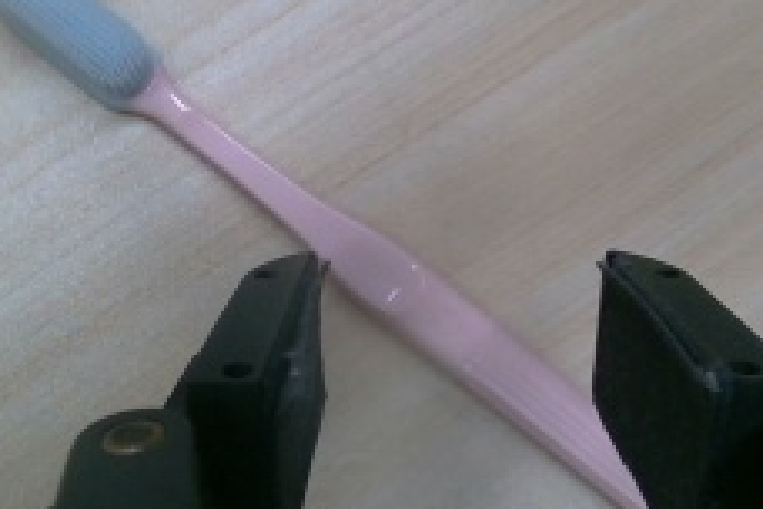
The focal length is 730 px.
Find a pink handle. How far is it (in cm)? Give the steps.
Location: (379, 272)
Edges: (390, 324), (432, 272)
Apparent size = √((432 − 390)² + (324 − 272)²) = 67 px
Actual size ≈ 1.3 cm
Distance from the camera = focal length × actual size / apparent size = 730 × 1.3 / 67 = 14.2 cm
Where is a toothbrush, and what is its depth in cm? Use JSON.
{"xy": [48, 8], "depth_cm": 11.4}
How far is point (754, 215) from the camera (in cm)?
16.0
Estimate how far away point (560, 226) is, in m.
0.146
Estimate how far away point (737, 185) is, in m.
0.159
